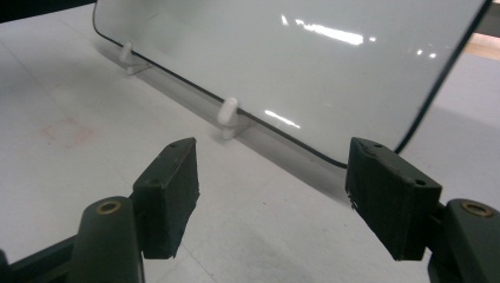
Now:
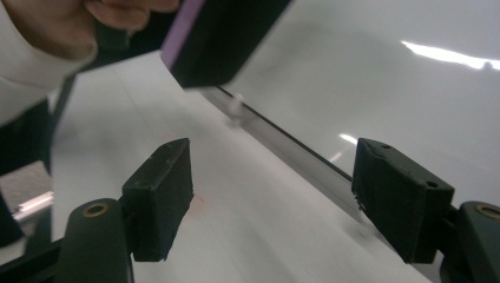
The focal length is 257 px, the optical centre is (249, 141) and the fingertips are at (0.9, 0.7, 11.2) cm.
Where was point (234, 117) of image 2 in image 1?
[124, 65]
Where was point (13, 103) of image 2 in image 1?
out of view
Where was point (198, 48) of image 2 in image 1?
out of view
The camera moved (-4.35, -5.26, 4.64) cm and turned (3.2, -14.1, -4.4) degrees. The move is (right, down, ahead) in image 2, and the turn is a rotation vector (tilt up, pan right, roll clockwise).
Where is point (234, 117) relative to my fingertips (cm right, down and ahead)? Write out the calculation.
Same point in image 1: (124, 65)
Lens distortion: small
Without the rotation = (124, 65) rotated by (-3.2, 14.1, 4.4) degrees = (201, 80)
Parallax in y = 80 − 117 = -37 px
Pixels from centre = 80 − 141 = -61 px
Depth = (focal length × move down − pixels from centre × move ahead) ÷ parallax = (257 × (-5.26) − (-61) × 4.64) ÷ (-37) = (-1351.82 − (-283.04)) ÷ (-37) = -1068.78 ÷ (-37) = 28.9 cm
Right of the camera = (x − centre x) × depth ÷ focal length = (234 − 249) × 28.9 ÷ 257 = -1.7 cm
Down from the camera = (y − centre y) × depth ÷ focal length = (117 − 141) × 28.9 ÷ 257 = -2.7 cm
Offset = (right, down, depth) − fingertips = (-1.7, -2.7, 28.9) − (0.9, 0.7, 11.2) = (-2.6, -3.4, 17.7) cm
Between the fingers? no
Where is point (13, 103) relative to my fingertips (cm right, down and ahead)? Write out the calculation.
Same point in image 1: out of view, so can't triangulate
Depth ≈ 24.0 cm
Right of the camera ≈ -22.2 cm
Down from the camera ≈ -3.6 cm
Offset = (right, down, depth) − fingertips = (-22.2, -3.6, 24.0) − (0.9, 0.7, 11.2) = (-23.1, -4.3, 12.8) cm
Between the fingers? no
